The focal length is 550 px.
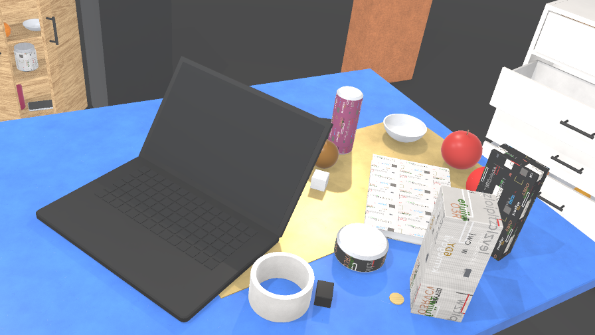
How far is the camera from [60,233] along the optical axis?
860 millimetres

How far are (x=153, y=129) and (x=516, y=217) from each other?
25.69 inches

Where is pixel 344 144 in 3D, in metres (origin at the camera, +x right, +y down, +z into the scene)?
(0.095, -0.046, 1.121)

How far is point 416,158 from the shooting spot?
3.812 feet

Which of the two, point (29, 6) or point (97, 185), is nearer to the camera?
point (97, 185)

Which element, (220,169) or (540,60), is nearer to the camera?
(220,169)

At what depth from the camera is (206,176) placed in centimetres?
97.1

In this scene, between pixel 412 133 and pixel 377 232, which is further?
pixel 412 133

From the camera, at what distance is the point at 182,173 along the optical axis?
0.99 meters

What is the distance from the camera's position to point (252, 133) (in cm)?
94.3

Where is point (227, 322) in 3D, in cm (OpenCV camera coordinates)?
(-9.7, 21.5, 77.0)

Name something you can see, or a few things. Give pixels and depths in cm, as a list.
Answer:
- ball (327,155): 105.6 cm
- cube (319,180): 102.0 cm
- box (511,191): 87.4 cm
- book (402,197): 102.0 cm

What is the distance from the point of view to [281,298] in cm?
75.2

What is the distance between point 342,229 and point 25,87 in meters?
2.23

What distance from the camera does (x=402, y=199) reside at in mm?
1015

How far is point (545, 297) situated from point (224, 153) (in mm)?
576

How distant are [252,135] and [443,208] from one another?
36.1 centimetres

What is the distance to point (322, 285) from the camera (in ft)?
2.69
